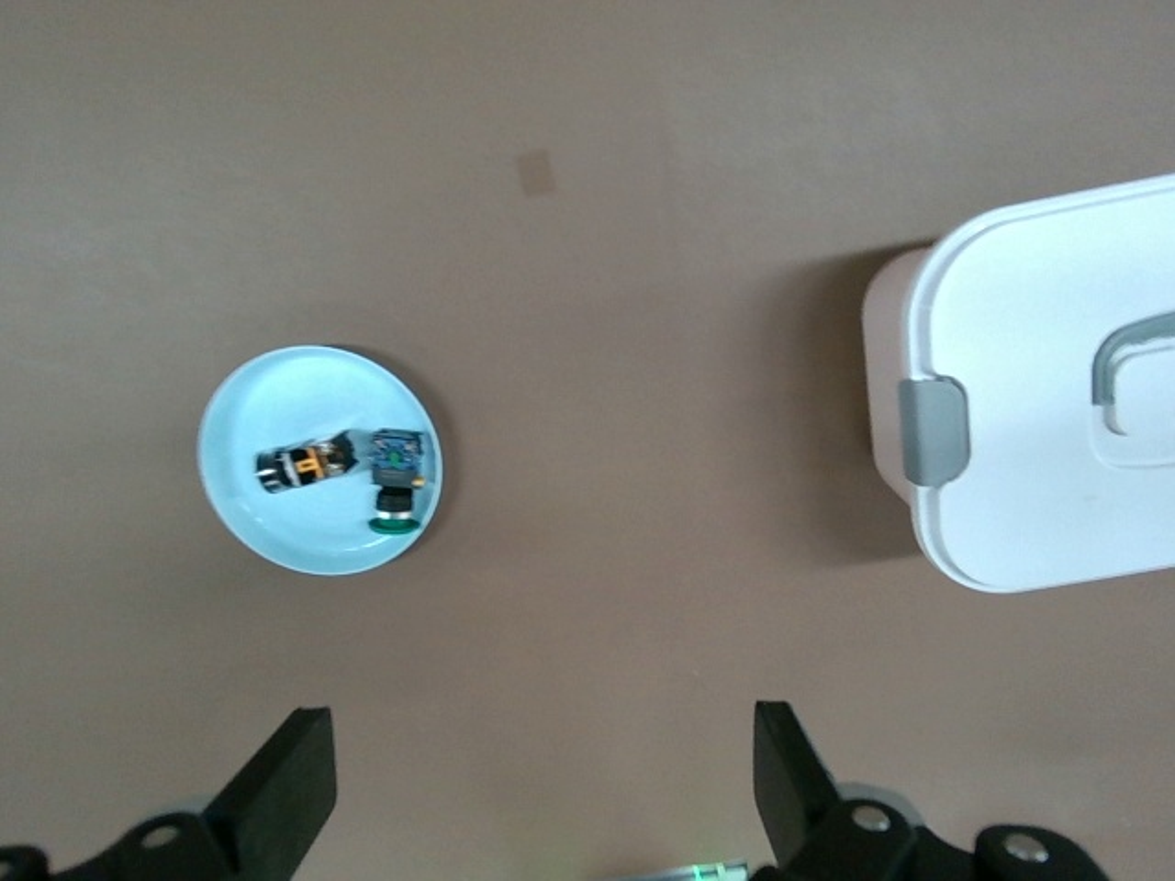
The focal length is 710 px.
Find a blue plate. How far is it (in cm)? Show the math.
Pixel: (303, 393)
Opposite edges: (199, 460), (441, 460)
Span in the image = 441 − 199 = 242 px
Real span ≈ 18.7 cm
Distance = focal length × real span / span in the image = 710 × 18.7 / 242 = 54.9 cm
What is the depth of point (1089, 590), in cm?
61.3
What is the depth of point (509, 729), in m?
0.635
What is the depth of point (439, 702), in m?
0.626
